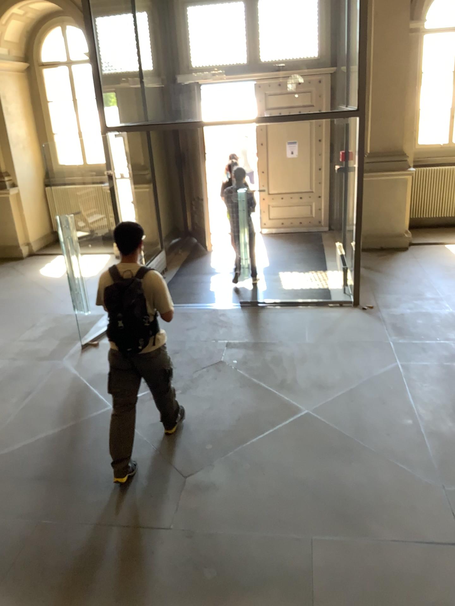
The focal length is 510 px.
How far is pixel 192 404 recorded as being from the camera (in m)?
4.64

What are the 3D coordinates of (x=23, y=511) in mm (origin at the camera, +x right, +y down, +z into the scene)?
(-1385, 1470, 3469)

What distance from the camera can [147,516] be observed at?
3.36m

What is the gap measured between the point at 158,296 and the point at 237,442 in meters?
1.41

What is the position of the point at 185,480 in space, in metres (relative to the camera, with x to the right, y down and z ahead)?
(-0.30, 1.33, 3.66)

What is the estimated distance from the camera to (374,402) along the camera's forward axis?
4410mm

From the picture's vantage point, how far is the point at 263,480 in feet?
11.8

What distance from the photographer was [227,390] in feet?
15.9

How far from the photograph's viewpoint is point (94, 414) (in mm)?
4574

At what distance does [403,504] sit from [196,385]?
2255mm

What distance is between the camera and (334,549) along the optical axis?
302cm

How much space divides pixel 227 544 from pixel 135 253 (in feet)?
6.45

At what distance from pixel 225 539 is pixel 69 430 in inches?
71.6

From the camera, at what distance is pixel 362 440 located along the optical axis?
396 centimetres

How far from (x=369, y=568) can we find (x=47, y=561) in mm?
1908

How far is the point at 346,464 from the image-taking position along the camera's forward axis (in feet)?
12.2

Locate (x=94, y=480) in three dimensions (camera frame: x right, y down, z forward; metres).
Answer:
(-0.96, 1.35, 3.72)
